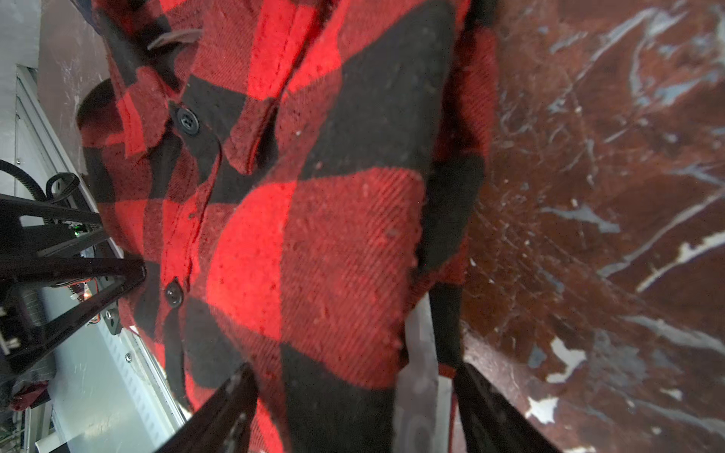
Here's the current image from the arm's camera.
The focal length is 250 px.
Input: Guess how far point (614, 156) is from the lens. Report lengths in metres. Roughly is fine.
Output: 0.08 metres
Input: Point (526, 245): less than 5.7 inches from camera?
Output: yep
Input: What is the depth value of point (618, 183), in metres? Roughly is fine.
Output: 0.08 metres
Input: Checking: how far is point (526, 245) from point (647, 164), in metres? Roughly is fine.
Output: 0.04 metres
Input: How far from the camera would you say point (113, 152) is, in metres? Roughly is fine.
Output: 0.17 metres
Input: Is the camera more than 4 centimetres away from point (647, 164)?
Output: yep
